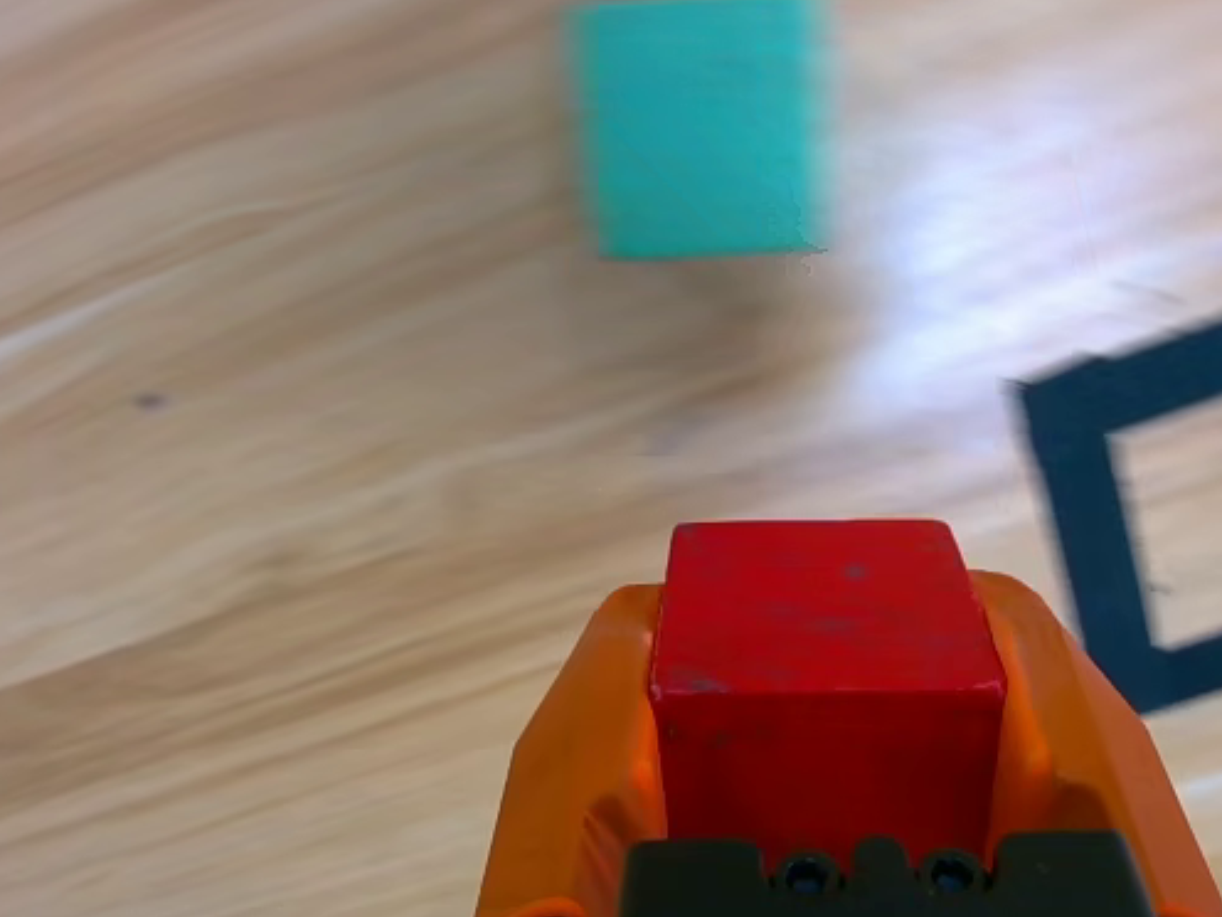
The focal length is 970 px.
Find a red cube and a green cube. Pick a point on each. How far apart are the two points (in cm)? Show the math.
Red cube: pixel (824, 659), depth ≈ 11.3 cm
Green cube: pixel (703, 122), depth ≈ 16.0 cm
Difference across the image ≈ 8.6 cm
Depth difference = 16.0 - 11.3 = 4.7 cm
Total distance = √(difference across the image² + depth difference²) = √(8.6² + 4.7²) = 9.8 cm
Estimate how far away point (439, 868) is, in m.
0.287
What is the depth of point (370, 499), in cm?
23.4
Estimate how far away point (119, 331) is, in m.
0.216
